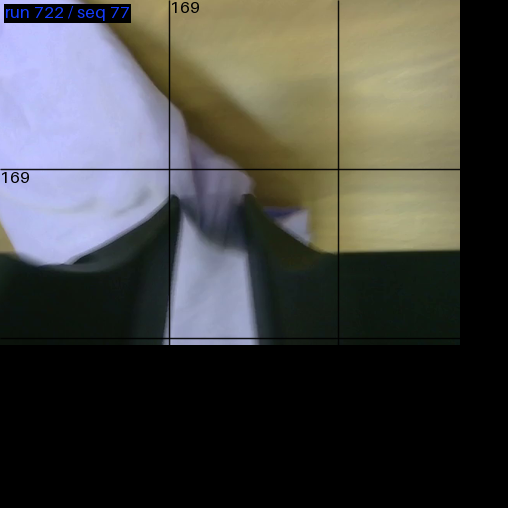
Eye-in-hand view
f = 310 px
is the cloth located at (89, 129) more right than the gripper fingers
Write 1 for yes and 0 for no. 0
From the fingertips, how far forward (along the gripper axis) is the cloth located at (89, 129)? Approximately 4.3 in.
